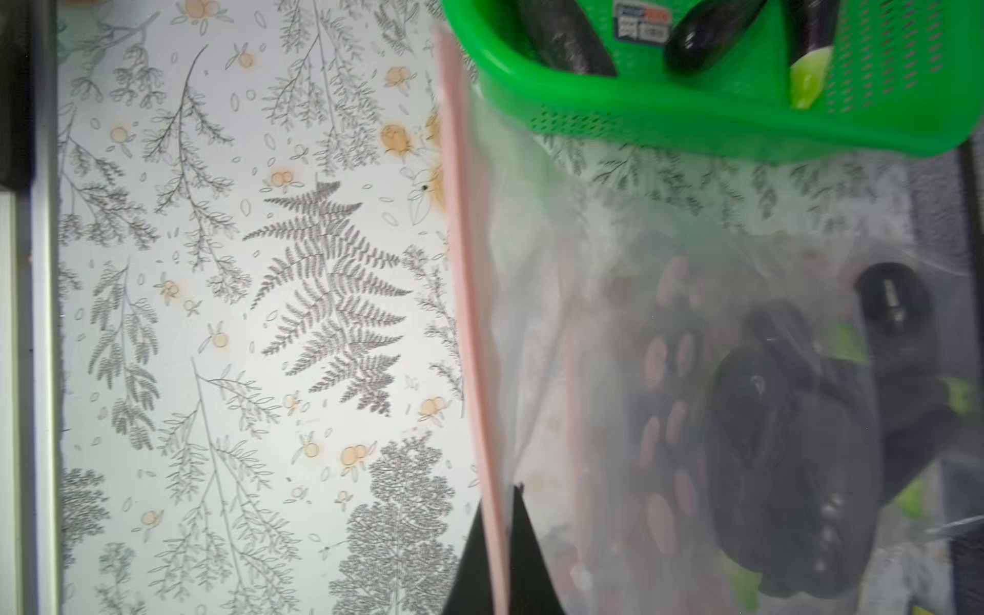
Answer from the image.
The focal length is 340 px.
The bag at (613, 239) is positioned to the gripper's right.
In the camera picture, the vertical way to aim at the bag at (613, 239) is up.
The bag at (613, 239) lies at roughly 281 mm from the camera.
